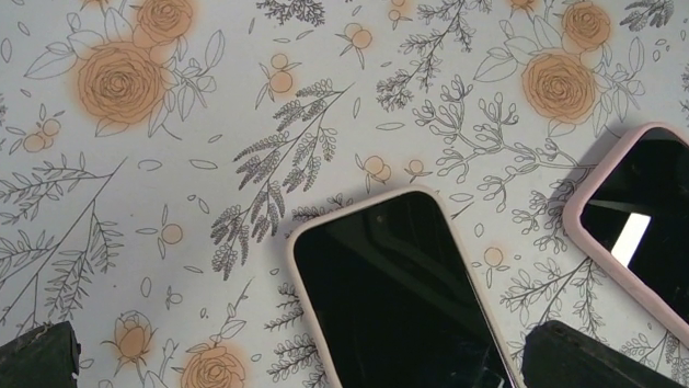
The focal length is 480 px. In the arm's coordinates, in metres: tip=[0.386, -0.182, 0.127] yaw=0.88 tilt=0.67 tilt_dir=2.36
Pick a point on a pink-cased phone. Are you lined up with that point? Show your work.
Pink-cased phone: pixel (651, 300)
Going straight down, the gripper lands at: (281, 318)
Gap right in the image ≈ 0.165 m
Gap up in the image ≈ 0.006 m
Image right, in the arm's axes = (cos(yaw), sin(yaw)) = (cos(0.88), sin(0.88)) = (0.637, 0.771)
Image up, in the arm's axes = (-sin(yaw), cos(yaw)) = (-0.771, 0.637)
Move = gap right × image right + gap up × image up = 0.165 × (0.637, 0.771) + 0.006 × (-0.771, 0.637) = (0.100, 0.131) m
Goal = tip + move = (0.386, -0.182) + (0.100, 0.131) = (0.486, -0.051) m
Length of the move = √(0.100² + 0.131²) = 0.165 m
Lined up (within 0.02 m)? 0.165 ≥ 0.02, so no
